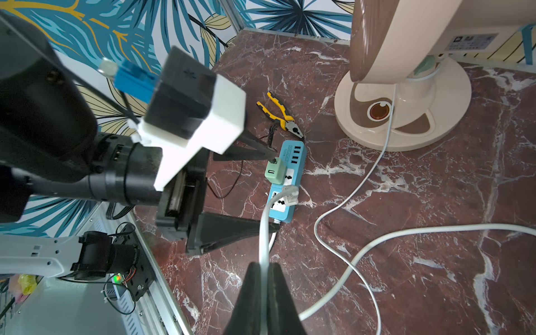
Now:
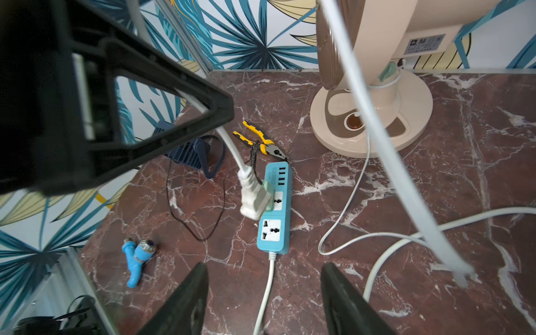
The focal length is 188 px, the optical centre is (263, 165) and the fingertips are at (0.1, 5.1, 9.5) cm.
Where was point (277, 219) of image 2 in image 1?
[285, 193]
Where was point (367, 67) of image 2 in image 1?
[396, 65]
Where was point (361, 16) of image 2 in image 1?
[392, 19]
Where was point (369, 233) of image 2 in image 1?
[366, 220]
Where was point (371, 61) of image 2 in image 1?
[401, 59]
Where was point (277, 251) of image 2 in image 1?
[281, 219]
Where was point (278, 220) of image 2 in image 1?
[286, 194]
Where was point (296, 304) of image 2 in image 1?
[290, 264]
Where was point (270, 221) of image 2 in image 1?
[278, 194]
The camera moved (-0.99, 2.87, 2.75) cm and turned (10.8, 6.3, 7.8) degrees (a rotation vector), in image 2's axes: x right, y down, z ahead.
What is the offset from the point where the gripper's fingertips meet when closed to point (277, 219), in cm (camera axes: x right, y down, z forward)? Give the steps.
In image 1: (285, 193)
Lens distortion: small
Without the rotation = (285, 193) rotated by (-10.8, -6.3, -7.8) degrees = (271, 228)
Shift in y = 228 − 219 = 9 px, too small to triangulate
Estimated depth ≈ 33.3 cm
Right of the camera ≈ 2.4 cm
Down from the camera ≈ 9.0 cm
From the fingertips = (right, down, depth) − fingertips = (2.4, 9.0, 33.3) − (0.1, 5.1, 9.5) = (2.3, 3.9, 23.8) cm
Would closing now pinch that exact spot? no
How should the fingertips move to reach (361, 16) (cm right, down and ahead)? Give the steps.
In image 1: (392, 19)
Lens distortion: small
Without the rotation = (392, 19) rotated by (-10.8, -6.3, -7.8) degrees = (336, 64)
Shift in y = 64 − 16 = 48 px
Pixels from centre = 64 − 165 = -101 px
Depth = (focal length × move down − pixels from centre × move ahead) / shift = (188 × 2.87 − (-101) × 2.75) / 48 = (539.56 − (-277.75)) / 48 = 817.31 / 48 = 17.0 cm
Right of the camera ≈ 8.9 cm
Down from the camera ≈ -12.5 cm
From the fingertips = (right, down, depth) − fingertips = (8.9, -12.5, 17.0) − (0.1, 5.1, 9.5) = (8.8, -17.6, 7.5) cm
Would closing now pinch that exact spot? no
